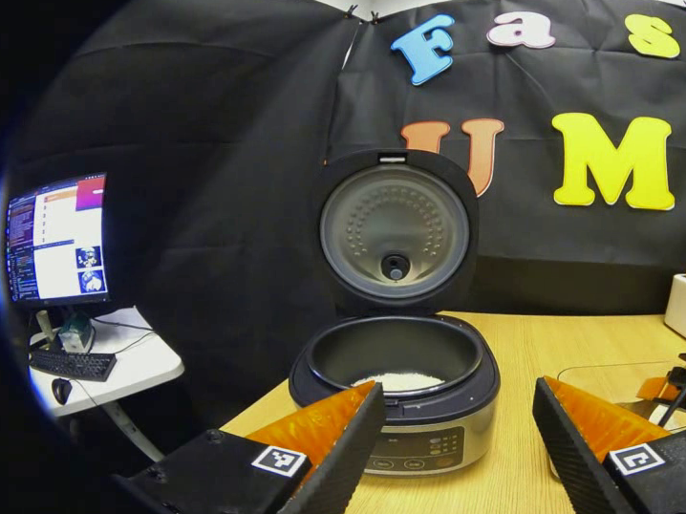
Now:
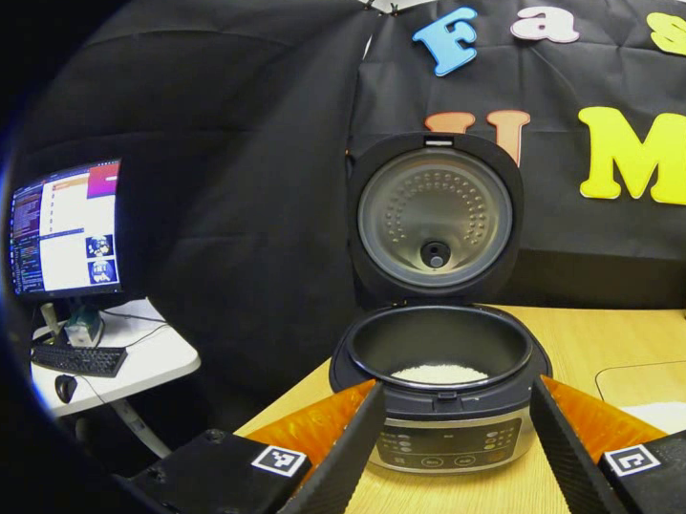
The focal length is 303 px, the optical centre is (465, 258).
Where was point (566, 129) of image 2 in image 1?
[540, 136]
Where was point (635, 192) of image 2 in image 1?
[610, 198]
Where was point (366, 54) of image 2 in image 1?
[345, 64]
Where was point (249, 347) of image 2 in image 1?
[234, 354]
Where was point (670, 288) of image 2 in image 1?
[647, 293]
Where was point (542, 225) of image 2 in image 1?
[516, 234]
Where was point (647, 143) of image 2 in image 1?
[621, 148]
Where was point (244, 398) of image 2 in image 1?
[225, 403]
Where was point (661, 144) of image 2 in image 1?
[636, 149]
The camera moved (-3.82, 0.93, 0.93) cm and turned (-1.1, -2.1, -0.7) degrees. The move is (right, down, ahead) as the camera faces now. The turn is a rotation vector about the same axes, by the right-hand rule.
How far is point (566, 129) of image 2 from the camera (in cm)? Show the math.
Same point in image 1: (540, 136)
Lens distortion: too large to triangulate
Depth ~ 71.0 cm
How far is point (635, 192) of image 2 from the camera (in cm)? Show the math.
Same point in image 1: (610, 198)
Lens distortion: too large to triangulate
Depth ~ 67.5 cm
